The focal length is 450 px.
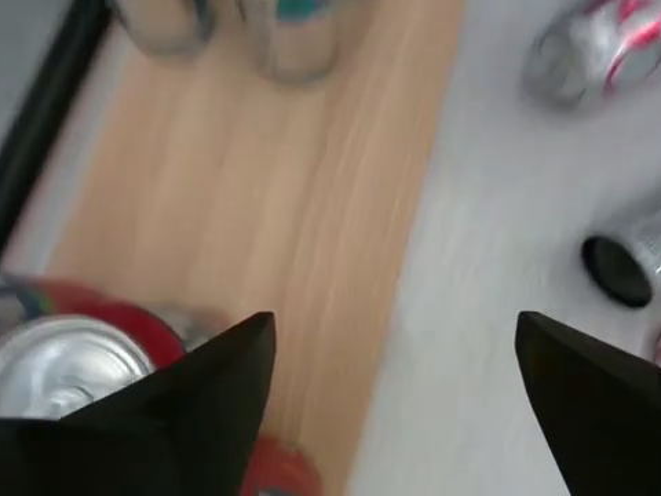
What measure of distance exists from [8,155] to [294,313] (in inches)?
8.46

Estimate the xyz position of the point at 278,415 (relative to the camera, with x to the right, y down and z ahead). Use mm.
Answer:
(-28, 91, 243)

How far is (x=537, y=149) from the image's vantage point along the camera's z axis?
1.042 feet

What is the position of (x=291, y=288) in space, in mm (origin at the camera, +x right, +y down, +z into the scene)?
(-22, 23, 255)

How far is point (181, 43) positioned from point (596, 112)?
0.292 m

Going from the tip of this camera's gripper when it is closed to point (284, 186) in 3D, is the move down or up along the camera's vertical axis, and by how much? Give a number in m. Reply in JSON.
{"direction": "up", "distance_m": 0.056}

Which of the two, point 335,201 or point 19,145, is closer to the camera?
point 335,201

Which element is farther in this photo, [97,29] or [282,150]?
[97,29]

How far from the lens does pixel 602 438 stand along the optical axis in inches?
2.83

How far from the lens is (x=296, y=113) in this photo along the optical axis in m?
0.271

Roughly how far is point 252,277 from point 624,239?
22.1 cm

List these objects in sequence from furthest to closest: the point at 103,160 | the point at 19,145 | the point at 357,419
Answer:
the point at 19,145 → the point at 103,160 → the point at 357,419

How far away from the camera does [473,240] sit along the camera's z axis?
0.307 meters

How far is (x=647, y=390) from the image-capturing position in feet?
0.209

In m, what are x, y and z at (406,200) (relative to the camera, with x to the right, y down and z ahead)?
(0.046, -0.028, 0.264)

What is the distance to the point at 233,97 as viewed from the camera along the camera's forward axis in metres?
0.273

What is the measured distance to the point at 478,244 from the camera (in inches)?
12.06

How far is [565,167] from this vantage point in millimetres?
316

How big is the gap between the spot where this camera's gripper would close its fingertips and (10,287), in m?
0.144

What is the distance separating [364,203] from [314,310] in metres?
0.069

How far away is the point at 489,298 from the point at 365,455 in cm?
13.3

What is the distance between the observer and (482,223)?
309mm

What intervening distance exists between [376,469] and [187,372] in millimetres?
248

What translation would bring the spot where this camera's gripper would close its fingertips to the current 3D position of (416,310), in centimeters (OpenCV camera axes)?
(4.3, 2.2, 19.0)

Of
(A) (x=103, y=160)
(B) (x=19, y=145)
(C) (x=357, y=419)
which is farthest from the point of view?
(B) (x=19, y=145)

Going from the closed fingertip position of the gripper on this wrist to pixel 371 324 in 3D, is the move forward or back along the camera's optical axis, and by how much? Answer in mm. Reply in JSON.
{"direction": "forward", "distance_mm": 144}

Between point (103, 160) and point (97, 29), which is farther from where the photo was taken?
point (97, 29)
